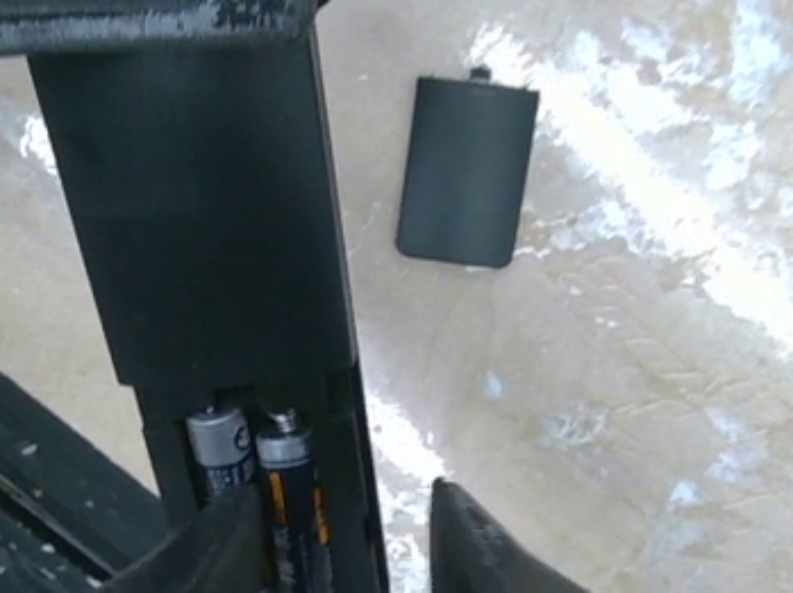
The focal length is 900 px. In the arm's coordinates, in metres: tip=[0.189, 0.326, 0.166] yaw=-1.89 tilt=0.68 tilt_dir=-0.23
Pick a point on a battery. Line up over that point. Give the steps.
Battery: pixel (287, 457)
Going straight down, the gripper lands at: (339, 500)
Error right in the image ≈ -0.008 m
Error up in the image ≈ 0.008 m
Image right, in the arm's axes = (cos(yaw), sin(yaw)) = (cos(-1.89), sin(-1.89)) = (-0.314, -0.949)
Image up, in the arm's axes = (-sin(yaw), cos(yaw)) = (0.949, -0.314)
Move = error right * image right + error up * image up = -0.008 * (-0.314, -0.949) + 0.008 * (0.949, -0.314) = (0.010, 0.005) m
New position = tip + move = (0.189, 0.326) + (0.010, 0.005) = (0.199, 0.331) m
Length of the move = sqrt(0.010^2 + 0.005^2) = 0.011 m
Lined up before the move (within 0.02 m)? 0.011 < 0.02, so yes
